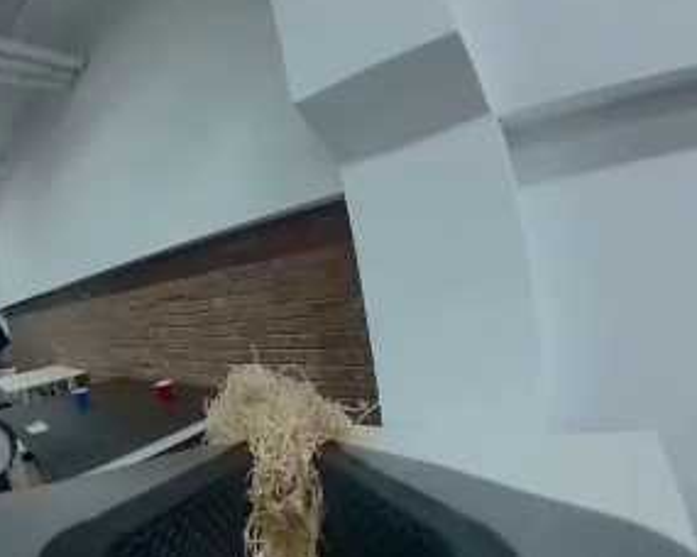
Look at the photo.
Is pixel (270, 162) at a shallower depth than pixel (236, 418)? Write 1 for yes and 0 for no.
0

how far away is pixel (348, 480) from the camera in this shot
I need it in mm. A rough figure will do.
88mm

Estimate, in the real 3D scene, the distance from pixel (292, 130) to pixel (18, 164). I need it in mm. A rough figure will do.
3132mm

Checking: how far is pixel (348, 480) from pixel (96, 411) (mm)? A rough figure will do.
1723mm

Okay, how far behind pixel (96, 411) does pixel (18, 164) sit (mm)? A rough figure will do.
1107mm

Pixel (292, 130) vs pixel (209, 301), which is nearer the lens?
pixel (292, 130)

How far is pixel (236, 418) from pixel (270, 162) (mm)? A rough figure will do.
1120mm

